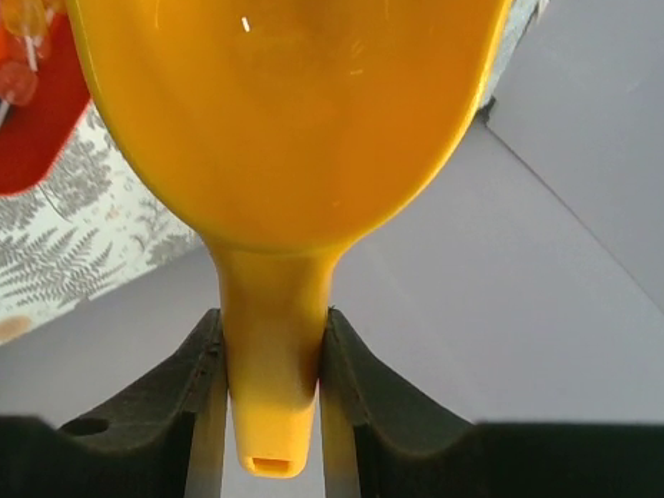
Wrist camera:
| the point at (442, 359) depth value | 24 in |
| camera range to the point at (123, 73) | 3 in |
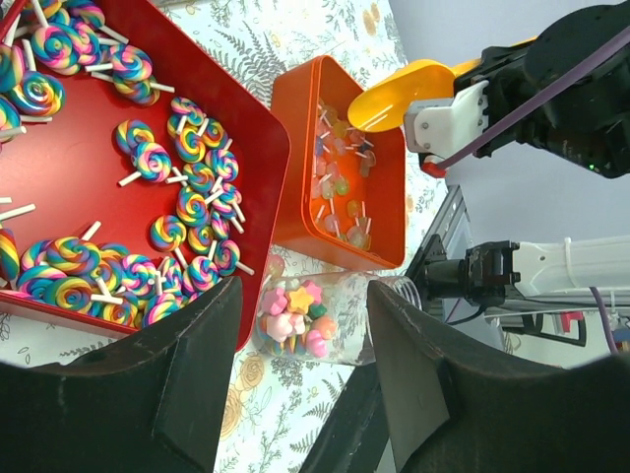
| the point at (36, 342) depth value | 8 in |
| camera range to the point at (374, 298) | 5 in |
